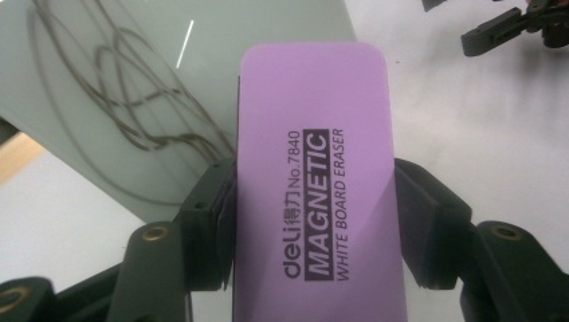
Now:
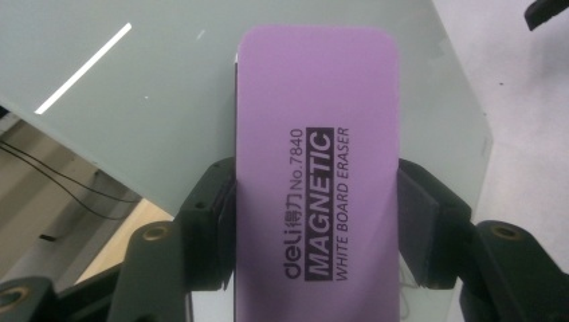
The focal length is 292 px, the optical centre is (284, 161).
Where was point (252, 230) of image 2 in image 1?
moved
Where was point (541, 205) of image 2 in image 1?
hidden
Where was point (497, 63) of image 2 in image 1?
[399, 45]
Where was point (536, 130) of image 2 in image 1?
[414, 104]
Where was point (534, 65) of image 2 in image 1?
[427, 50]
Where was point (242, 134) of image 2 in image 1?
moved
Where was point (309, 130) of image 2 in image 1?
moved
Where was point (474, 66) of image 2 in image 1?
[380, 44]
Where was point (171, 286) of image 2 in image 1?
on the gripper
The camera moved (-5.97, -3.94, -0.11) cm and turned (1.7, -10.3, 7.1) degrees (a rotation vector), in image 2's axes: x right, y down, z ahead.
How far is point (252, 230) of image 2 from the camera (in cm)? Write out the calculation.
Match in image 1: it moved, so can't triangulate
Estimated depth ≈ 8.5 cm
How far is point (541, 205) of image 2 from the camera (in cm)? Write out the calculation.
Match in image 1: hidden, so can't triangulate
Estimated depth ≈ 23.0 cm
